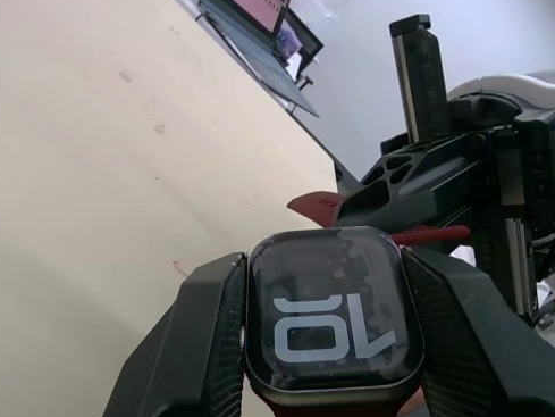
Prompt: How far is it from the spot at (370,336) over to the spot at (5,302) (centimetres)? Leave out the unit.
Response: 11.7

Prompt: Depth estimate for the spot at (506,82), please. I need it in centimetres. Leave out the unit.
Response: 17.6

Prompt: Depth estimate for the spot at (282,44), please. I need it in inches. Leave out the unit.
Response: 52.7

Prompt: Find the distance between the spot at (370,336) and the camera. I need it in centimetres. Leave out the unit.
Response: 8.0

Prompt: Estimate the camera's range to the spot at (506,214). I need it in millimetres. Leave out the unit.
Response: 152

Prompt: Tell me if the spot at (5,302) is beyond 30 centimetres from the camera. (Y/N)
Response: N

